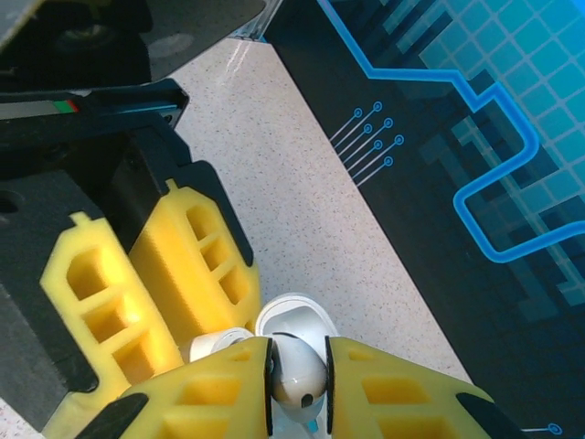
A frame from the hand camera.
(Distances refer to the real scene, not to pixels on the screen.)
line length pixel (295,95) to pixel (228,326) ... 27 in
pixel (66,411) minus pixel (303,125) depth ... -25 in
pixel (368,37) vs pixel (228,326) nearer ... pixel (228,326)
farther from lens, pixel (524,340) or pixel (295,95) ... pixel (295,95)
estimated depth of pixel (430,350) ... 24 in
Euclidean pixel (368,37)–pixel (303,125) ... 8 in
